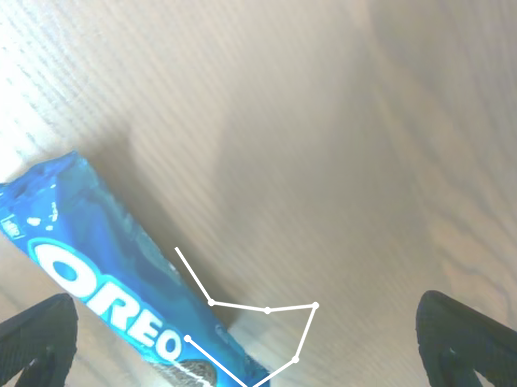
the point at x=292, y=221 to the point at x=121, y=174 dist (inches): 4.0
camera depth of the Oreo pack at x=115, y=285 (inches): 5.9
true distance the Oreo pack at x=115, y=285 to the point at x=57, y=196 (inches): 1.8
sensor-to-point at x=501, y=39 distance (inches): 8.2
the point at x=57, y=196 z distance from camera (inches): 5.2
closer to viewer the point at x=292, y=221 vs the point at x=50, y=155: point at x=50, y=155
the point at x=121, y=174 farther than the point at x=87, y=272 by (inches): 1.2
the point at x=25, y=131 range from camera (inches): 6.1
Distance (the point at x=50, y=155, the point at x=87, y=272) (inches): 2.4
